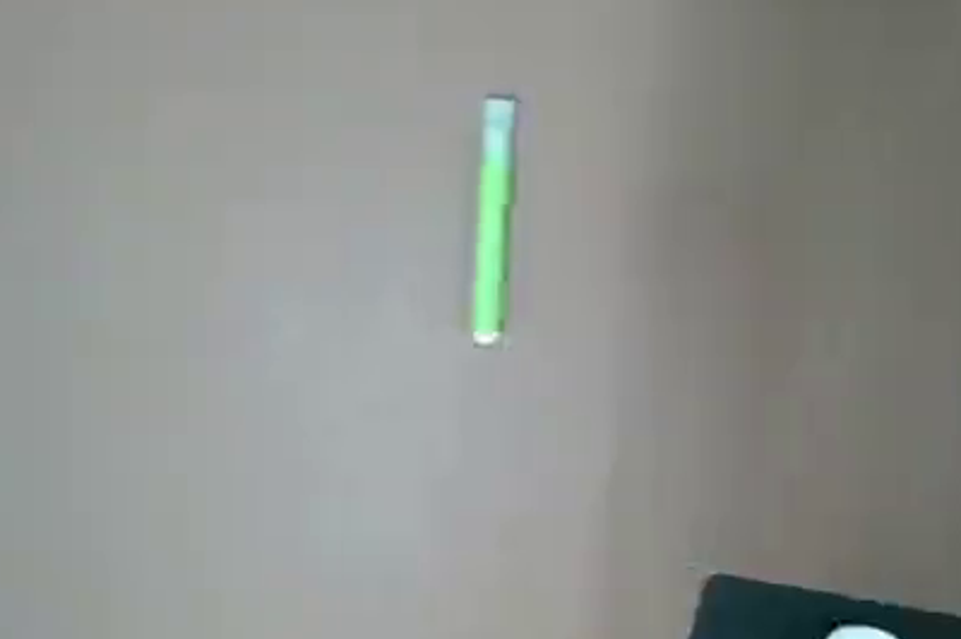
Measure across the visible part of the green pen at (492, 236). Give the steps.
Physical size ≈ 13.5 cm
Opposite edges: (486, 345), (501, 98)
Size in pixels = √((501 - 486)² + (345 - 98)²) = 247 px
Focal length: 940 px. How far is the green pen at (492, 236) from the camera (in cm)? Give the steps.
Distance from the camera = focal length · physical size / size in pixels = 940 · 13.5 / 247 = 51.4 cm
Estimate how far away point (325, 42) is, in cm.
49.3
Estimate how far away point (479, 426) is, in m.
0.552
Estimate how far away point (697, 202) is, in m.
0.517
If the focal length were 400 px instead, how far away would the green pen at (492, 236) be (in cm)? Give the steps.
Distance from the camera = focal length · physical size / size in pixels = 400 · 13.5 / 247 = 21.9 cm
